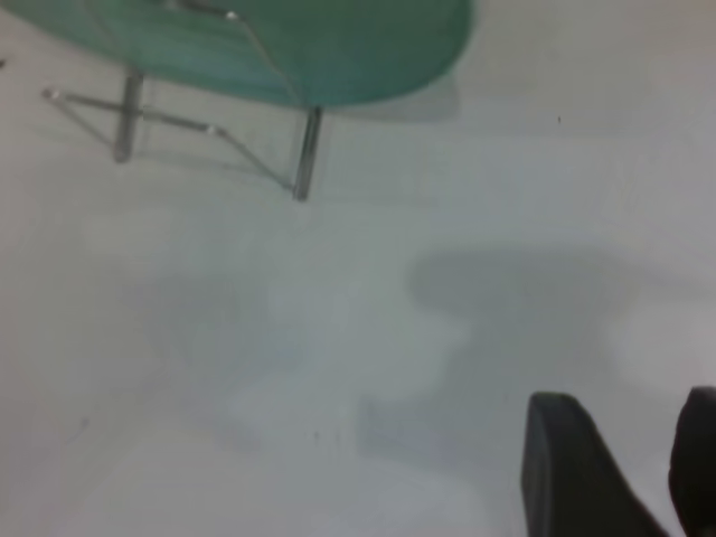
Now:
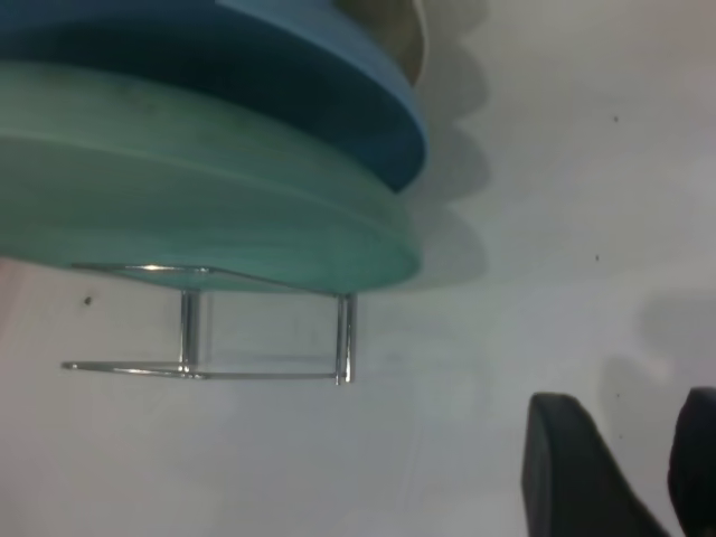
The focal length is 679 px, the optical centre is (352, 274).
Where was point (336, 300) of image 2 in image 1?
[304, 113]
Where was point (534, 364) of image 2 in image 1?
[483, 207]
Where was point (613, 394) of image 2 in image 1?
[547, 242]
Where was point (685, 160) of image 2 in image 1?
[648, 46]
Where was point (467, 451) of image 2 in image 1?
[408, 278]
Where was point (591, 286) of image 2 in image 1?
[547, 145]
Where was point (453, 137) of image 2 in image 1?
out of view
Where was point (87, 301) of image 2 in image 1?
[1, 64]
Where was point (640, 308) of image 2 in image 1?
[585, 171]
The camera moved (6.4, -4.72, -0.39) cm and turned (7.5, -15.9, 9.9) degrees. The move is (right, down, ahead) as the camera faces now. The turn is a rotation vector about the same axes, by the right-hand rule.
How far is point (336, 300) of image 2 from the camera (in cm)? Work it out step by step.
Match in image 1: (304, 113)
Lens distortion: small
Corrected for the turn = (304, 113) rotated by (-7.5, 15.9, -9.9) degrees = (473, 197)
Shift in x = 473 - 336 = 137 px
Pixels from centre = 473 - 352 = 121 px
Depth = (focal length * move right - pixels from centre * move ahead) / shift = (679 * 6.4 - 121 * (-0.39)) / 137 = (4345.6 - (-47.19)) / 137 = 4392.79 / 137 = 32.1 cm
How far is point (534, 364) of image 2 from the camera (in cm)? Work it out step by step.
Match in image 1: (483, 207)
Lens distortion: small
Corrected for the turn = (483, 207) rotated by (-7.5, 15.9, -9.9) degrees = (685, 253)
Shift in x = 685 - 534 = 151 px
Pixels from centre = 685 - 352 = 333 px
Depth = (focal length * move right - pixels from centre * move ahead) / shift = (679 * 6.4 - 333 * (-0.39)) / 151 = (4345.6 - (-129.87)) / 151 = 4475.47 / 151 = 29.6 cm
